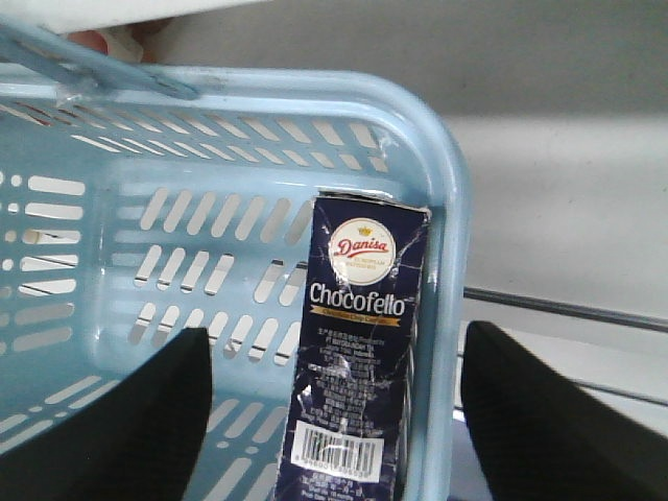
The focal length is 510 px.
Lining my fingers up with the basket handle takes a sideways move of 10.7 centimeters to the left.
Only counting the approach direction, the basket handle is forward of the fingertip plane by 9.3 centimeters.
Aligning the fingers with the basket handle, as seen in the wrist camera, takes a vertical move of 6.9 centimeters up.
